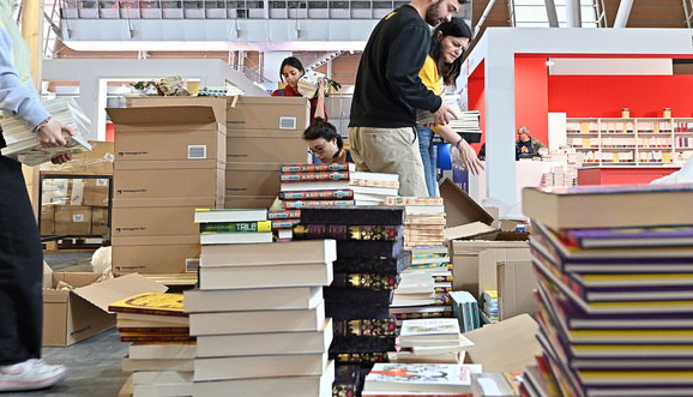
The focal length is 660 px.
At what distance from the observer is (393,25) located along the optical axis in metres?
2.47

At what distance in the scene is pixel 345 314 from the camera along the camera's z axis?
1676 mm

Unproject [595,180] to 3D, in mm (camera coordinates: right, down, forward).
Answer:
(3756, -270, 9701)

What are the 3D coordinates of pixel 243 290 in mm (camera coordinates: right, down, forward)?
(-203, 184, 1342)

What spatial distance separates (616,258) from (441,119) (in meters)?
2.00

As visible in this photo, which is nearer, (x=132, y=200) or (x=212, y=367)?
(x=212, y=367)

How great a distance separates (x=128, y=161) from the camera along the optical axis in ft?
10.6

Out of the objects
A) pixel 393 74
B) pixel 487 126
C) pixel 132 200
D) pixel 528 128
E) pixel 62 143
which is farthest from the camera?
pixel 528 128

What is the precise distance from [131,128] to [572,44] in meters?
7.37

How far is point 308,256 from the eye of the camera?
4.44 ft

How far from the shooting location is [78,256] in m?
6.33

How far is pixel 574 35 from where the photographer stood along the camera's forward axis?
29.6 ft

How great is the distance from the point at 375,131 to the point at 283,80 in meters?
2.39

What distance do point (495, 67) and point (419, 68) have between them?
6778 millimetres

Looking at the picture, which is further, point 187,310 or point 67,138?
point 67,138

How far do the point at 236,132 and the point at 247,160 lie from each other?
16 cm

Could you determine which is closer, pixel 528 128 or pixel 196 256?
pixel 196 256

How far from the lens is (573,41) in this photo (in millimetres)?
8996

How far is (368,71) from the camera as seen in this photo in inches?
102

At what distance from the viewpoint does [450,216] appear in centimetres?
396

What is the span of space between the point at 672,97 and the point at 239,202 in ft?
36.9

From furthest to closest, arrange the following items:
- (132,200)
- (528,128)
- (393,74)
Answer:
(528,128) → (132,200) → (393,74)

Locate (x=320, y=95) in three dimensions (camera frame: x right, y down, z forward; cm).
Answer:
(-18, -75, 476)
